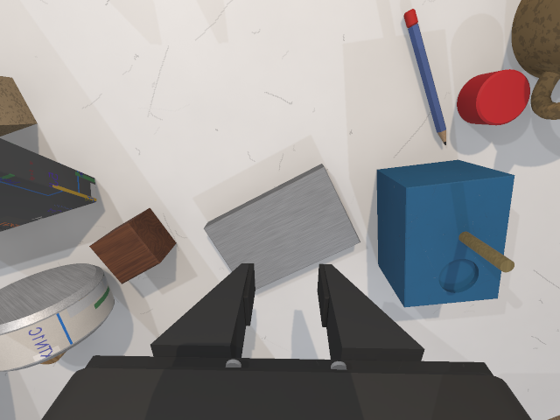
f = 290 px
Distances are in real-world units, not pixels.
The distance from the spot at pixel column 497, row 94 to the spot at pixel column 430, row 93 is 3.8 cm.
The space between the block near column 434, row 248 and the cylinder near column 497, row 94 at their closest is 2.7 cm.
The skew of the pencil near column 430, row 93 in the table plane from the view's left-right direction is 65°.
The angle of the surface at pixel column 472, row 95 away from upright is 0°.
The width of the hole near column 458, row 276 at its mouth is 2.5 cm.
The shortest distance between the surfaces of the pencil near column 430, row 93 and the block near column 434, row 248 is 1.3 cm.
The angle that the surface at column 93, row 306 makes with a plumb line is 8°.
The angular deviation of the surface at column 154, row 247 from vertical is 1°.
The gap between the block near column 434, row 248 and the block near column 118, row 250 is 16.8 cm.
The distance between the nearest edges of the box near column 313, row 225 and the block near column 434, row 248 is 1.8 cm.
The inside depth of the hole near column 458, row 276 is 0.3 cm.
